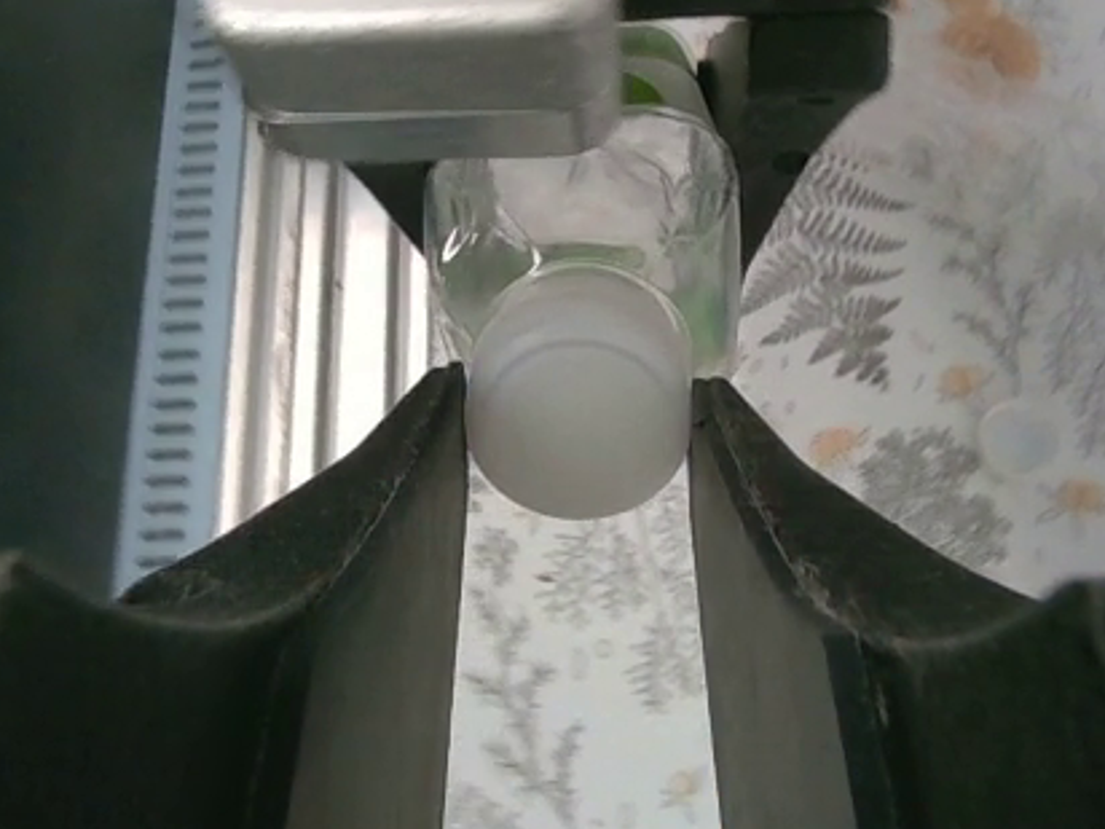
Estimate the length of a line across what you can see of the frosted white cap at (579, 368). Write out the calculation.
Real size ~ 3.6 cm
Edge pixels: (579, 266), (579, 519)
Apparent size = 519 - 266 = 253 px
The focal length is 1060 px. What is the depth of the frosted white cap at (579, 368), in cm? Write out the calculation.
Depth = focal length * real size / apparent size = 1060 * 3.6 / 253 = 15.1 cm
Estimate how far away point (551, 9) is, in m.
0.10
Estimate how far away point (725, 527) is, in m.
0.11
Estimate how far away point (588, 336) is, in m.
0.14
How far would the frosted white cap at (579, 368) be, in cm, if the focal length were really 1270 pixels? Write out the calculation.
Depth = focal length * real size / apparent size = 1270 * 3.6 / 253 = 18.1 cm
